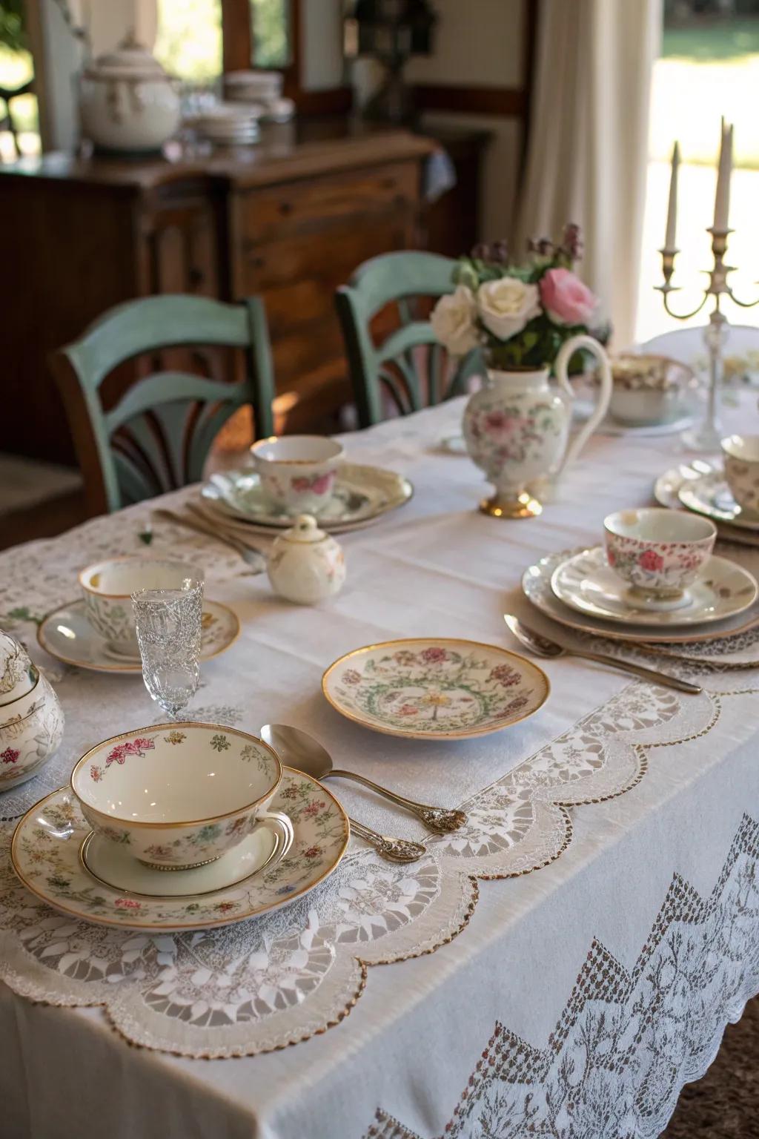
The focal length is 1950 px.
The depth of the porcelain bowl at (x=178, y=790) is 101.3 centimetres.
Seen from the camera, the silver spoon at (x=325, y=769) lies at a depth of 108.8 centimetres.
Of the cup and saucer set at (x=179, y=830) and point (x=523, y=503), the one farther from the camera is point (x=523, y=503).
Point (x=479, y=970) lies at roughly 94.6 centimetres from the camera.
Of point (x=66, y=621) and point (x=218, y=799), the camera is farther from point (x=66, y=621).
